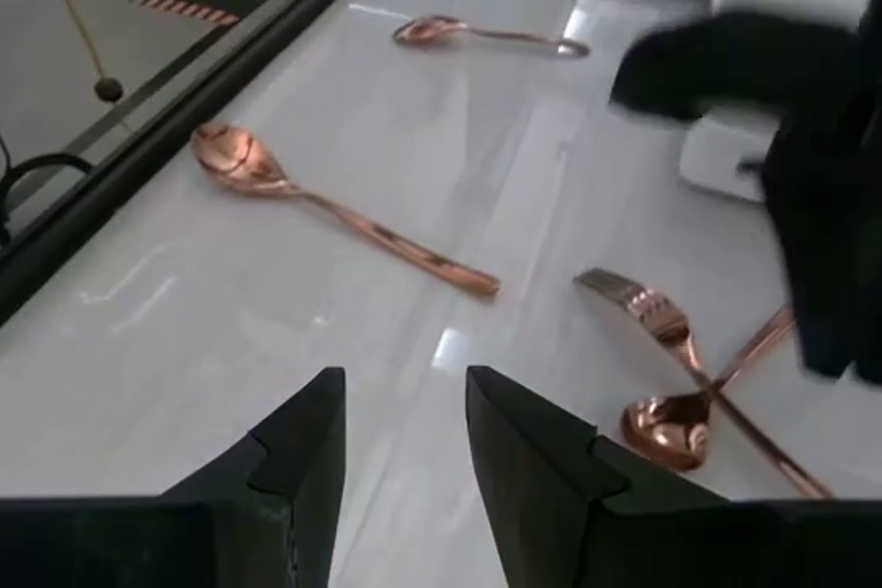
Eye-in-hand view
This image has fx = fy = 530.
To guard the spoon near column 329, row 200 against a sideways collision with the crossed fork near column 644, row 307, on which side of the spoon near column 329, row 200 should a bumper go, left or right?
right
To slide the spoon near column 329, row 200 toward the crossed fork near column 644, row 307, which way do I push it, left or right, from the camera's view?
right
